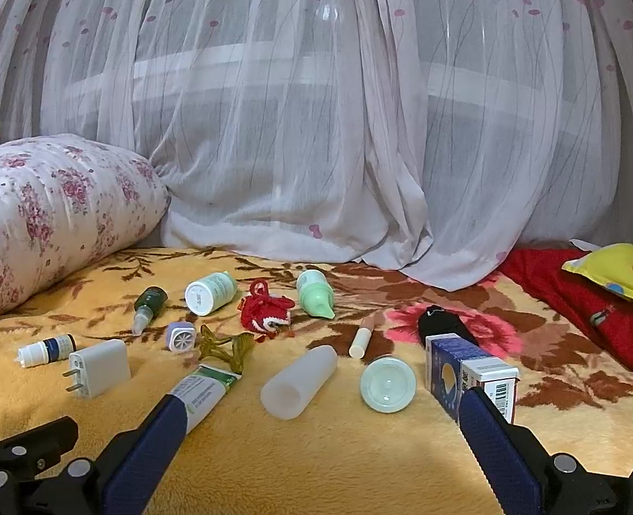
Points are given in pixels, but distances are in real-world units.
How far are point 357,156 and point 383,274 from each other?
242mm

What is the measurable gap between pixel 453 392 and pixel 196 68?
0.824 m

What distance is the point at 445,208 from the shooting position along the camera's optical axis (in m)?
0.689

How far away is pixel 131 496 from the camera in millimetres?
59

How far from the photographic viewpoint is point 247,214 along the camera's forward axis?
0.766m

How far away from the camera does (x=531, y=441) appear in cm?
6.7

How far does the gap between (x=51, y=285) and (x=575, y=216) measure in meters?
1.096

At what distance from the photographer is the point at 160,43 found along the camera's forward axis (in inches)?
26.66

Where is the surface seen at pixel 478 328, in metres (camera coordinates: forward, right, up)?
(0.439, 0.234, -0.097)

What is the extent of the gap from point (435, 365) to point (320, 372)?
98 millimetres

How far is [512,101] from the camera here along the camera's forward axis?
0.594m

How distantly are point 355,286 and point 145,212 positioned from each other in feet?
1.683

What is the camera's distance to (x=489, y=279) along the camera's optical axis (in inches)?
24.66

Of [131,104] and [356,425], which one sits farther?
[131,104]

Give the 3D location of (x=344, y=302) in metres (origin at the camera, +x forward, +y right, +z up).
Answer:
(0.515, 0.043, -0.069)

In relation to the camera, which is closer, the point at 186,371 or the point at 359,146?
the point at 186,371

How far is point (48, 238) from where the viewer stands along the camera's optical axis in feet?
1.350

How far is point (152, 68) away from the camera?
2.292 feet

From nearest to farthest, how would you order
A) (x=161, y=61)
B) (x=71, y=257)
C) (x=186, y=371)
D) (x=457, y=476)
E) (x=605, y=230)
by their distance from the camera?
(x=457, y=476)
(x=186, y=371)
(x=71, y=257)
(x=605, y=230)
(x=161, y=61)

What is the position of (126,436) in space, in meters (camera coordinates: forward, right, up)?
(0.073, -0.054, -0.048)

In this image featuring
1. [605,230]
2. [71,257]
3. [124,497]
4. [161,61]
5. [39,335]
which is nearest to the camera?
[124,497]

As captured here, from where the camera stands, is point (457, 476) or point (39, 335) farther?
point (39, 335)

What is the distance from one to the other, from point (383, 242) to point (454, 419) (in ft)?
1.730
